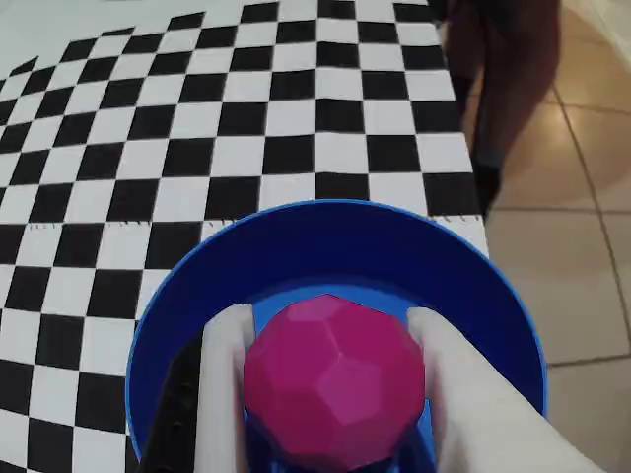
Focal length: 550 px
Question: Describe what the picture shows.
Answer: A pink faceted ball sits between two gripper fingers over a round blue dish on a black and white checkered surface, with a tiled floor visible to the right.

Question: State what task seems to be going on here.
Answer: The gripper seems to be picking up a pink ball from a blue bowl or placing it there.

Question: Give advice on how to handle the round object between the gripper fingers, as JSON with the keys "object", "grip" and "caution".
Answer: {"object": "pink faceted ball", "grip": "hold it around its middle with even pressure from both sides", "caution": "keep it steady so it does not slip or roll away"}

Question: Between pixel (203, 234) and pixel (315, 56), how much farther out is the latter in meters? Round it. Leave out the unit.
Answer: 0.05

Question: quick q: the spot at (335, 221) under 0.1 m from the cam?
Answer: Nope.

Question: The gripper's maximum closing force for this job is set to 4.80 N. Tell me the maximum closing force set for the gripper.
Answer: The maximum closing force is set to 4.80 N.

